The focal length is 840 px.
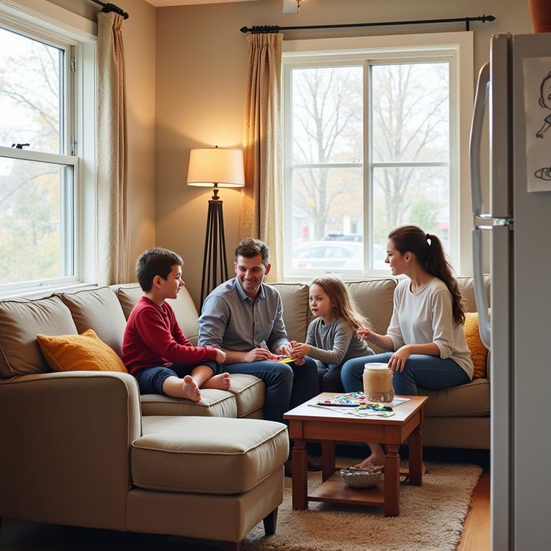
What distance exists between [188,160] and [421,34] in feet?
5.70

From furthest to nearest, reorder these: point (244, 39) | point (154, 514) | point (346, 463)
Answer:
point (244, 39)
point (346, 463)
point (154, 514)

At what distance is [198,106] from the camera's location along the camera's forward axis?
5.72 meters

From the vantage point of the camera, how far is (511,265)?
248cm

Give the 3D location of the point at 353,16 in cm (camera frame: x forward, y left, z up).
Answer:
(546, -50, 168)

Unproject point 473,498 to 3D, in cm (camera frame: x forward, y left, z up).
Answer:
(388, -91, -102)

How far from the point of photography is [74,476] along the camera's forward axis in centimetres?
314

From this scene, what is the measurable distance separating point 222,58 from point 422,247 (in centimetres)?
220

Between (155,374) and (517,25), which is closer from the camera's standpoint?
(155,374)

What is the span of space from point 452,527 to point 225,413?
1.07 metres

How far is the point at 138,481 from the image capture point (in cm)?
305

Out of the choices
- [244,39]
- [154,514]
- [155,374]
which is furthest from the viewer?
[244,39]

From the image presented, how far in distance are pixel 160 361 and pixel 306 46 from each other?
2595 mm

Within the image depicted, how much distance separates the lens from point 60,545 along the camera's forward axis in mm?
3264

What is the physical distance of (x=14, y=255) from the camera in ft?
14.2

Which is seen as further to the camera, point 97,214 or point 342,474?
point 97,214

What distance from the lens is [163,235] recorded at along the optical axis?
5.80 m

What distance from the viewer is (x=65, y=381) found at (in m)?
3.18

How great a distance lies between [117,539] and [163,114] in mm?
3259

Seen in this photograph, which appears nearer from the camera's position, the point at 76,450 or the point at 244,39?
the point at 76,450

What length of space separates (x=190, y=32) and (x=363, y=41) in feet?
3.87

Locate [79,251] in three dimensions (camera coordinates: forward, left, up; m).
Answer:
(4.96, 1.16, 0.14)

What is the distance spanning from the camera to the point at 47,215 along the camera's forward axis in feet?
15.3
